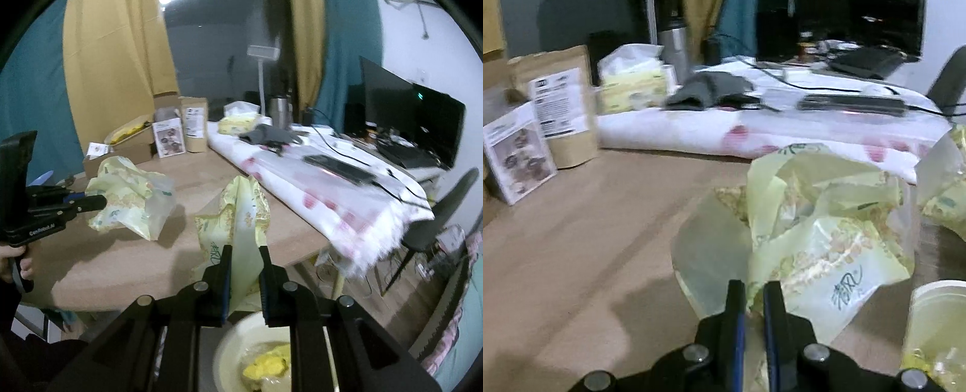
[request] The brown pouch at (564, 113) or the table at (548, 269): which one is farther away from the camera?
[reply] the brown pouch
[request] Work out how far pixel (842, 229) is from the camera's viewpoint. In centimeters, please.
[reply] 14.3 cm
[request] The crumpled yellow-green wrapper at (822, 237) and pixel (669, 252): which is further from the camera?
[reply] pixel (669, 252)
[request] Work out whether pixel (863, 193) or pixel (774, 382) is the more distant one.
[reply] pixel (863, 193)
